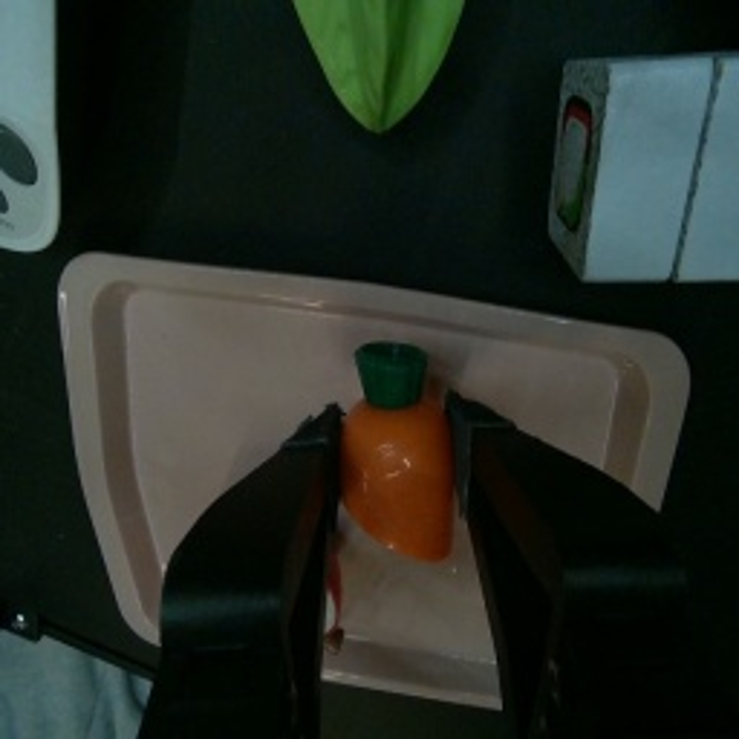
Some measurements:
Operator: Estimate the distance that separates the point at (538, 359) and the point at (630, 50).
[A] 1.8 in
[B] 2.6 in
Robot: [B]
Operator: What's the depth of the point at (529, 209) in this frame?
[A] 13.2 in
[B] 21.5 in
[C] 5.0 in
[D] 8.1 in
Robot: [C]
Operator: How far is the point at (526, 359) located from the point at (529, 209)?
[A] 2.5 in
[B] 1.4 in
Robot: [B]
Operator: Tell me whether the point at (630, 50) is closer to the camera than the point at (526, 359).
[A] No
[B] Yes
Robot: [B]
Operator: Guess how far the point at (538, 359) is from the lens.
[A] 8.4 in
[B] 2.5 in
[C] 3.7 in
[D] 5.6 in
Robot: [D]
